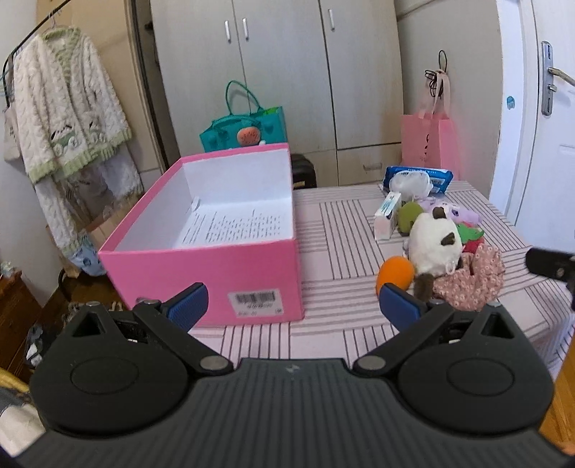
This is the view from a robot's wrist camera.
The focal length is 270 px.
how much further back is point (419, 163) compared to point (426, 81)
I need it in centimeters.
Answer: 15cm
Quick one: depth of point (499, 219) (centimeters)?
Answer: 38cm
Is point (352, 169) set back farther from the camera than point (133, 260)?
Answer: Yes
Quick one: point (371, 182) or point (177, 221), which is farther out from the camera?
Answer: Point (371, 182)
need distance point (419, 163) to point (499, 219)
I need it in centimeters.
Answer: 61cm
